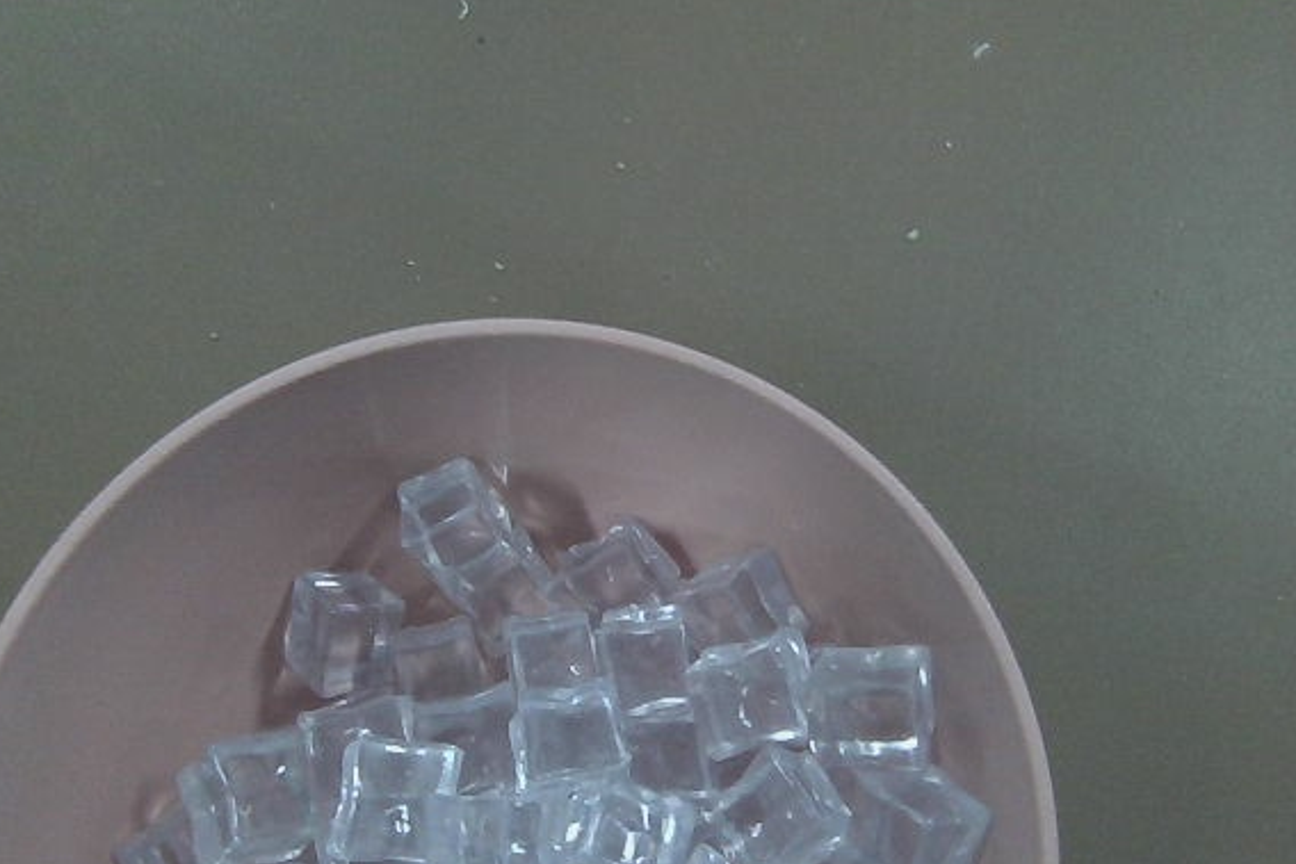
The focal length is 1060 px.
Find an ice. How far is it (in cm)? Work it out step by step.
Location: (345, 616)
Opposite edges: (331, 697), (352, 573)
Size in pixels = sqrt((352 - 331)**2 + (697 - 573)**2) = 126 px
Real size ~ 2.8 cm
Depth = focal length * real size / size in pixels = 1060 * 2.8 / 126 = 23.6 cm
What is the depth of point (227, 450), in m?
0.202
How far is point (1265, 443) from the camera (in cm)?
32.9
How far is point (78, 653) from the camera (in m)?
0.199
